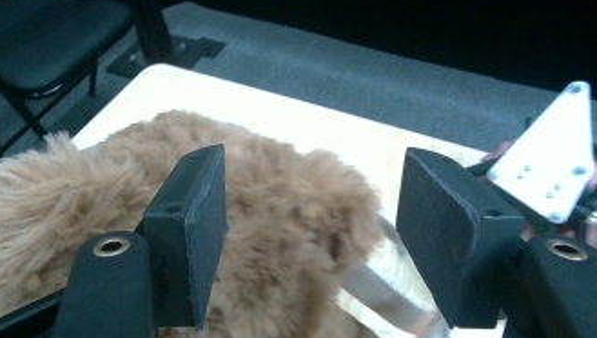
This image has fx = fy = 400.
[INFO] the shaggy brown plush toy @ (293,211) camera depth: 5.1 inches
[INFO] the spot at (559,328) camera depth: 2.3 inches
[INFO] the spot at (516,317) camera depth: 2.9 inches
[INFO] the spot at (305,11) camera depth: 59.1 inches
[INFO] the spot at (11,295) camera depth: 4.1 inches
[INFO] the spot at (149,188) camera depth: 4.4 inches
